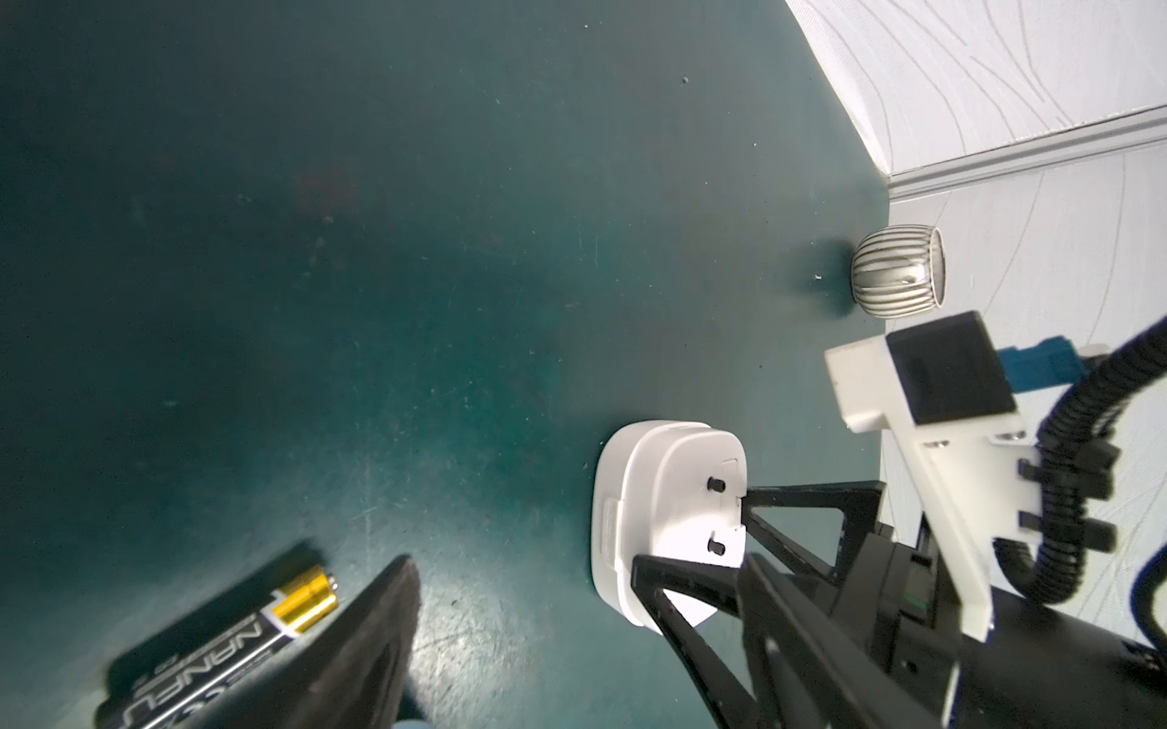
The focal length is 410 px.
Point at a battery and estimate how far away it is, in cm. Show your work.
Pixel: (168, 694)
Edges: (207, 642), (233, 683)
Apparent size = √((233 - 207)² + (683 - 642)²) = 49 px
True size ≈ 1.2 cm
Depth = focal length · true size / apparent size = 410 · 1.2 / 49 = 10.0 cm
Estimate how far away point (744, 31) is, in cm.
31.0
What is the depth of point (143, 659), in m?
0.100
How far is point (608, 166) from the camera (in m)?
0.209
